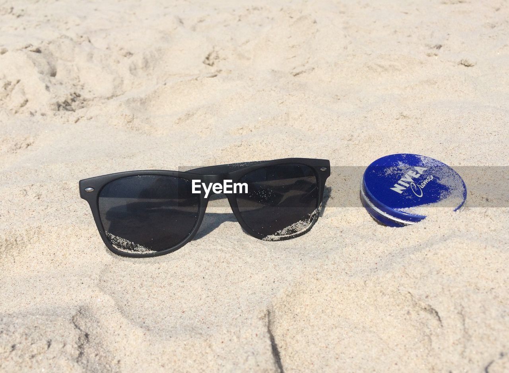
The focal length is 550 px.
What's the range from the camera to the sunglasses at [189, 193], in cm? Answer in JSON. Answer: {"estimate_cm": 32.0}
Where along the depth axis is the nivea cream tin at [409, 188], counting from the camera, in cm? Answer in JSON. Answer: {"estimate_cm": 32.4}
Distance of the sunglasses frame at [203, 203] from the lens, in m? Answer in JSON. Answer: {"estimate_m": 0.323}
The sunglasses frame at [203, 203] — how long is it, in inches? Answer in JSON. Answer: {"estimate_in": 5.5}
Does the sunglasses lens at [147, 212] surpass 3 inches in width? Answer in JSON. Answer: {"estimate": false}
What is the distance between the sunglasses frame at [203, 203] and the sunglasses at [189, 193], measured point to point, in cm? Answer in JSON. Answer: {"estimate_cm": 1.0}
